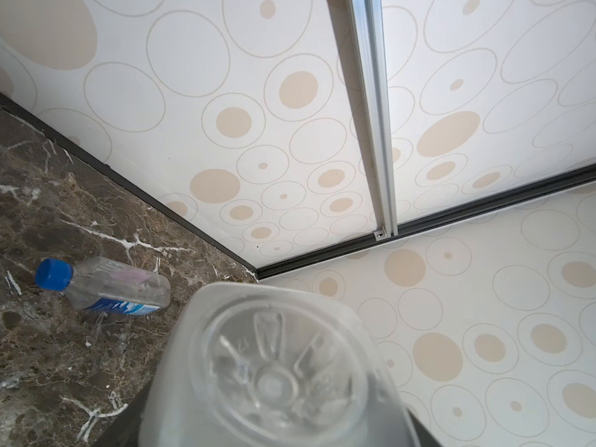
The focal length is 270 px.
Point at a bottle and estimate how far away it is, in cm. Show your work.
Pixel: (105, 285)
Edges: (100, 310), (105, 258)
Size in pixels = sqrt((105 - 100)**2 + (310 - 258)**2) = 52 px
Actual size ~ 6.0 cm
Distance from the camera = focal length * actual size / size in pixels = 270 * 6.0 / 52 = 31.2 cm
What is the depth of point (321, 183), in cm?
60.2
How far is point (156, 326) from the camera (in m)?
0.45
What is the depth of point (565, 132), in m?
0.55
